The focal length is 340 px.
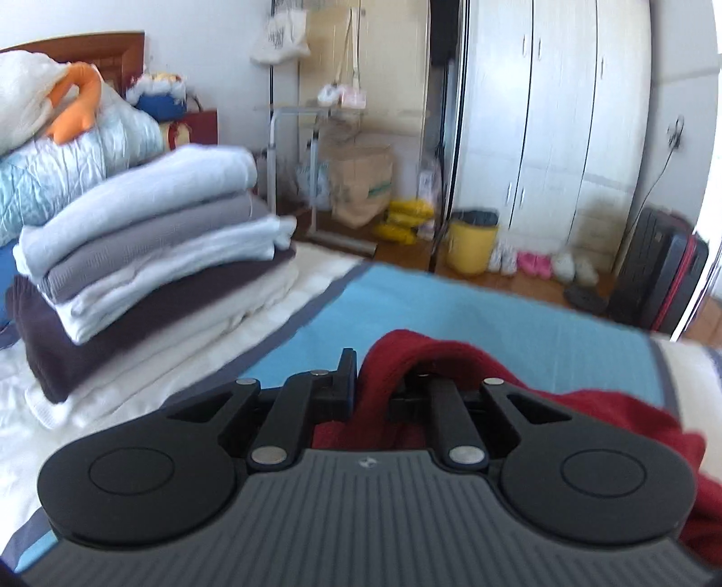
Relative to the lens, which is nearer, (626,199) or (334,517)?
(334,517)

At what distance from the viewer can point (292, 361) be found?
1.202 feet

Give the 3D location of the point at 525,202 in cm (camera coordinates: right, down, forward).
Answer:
(81.7, -41.5, 159.7)

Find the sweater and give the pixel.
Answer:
(406, 357)

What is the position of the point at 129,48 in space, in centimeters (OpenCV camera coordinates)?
(-90.0, -86.6, 75.8)

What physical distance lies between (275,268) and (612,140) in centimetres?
180.4

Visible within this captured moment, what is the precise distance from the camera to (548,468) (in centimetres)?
5.0

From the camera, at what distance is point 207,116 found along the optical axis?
115.1cm

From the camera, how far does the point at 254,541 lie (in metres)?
0.037

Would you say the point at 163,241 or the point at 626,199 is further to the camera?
the point at 626,199

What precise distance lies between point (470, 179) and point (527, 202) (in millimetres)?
334

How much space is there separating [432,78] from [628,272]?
4.410 ft

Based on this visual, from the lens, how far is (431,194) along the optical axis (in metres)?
1.760

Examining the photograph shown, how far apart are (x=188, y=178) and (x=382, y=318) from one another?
0.966ft

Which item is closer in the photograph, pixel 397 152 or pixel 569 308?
pixel 569 308

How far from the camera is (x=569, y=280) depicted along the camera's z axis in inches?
58.54

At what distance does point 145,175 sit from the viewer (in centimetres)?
26.1

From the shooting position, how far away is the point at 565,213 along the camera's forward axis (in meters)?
1.557
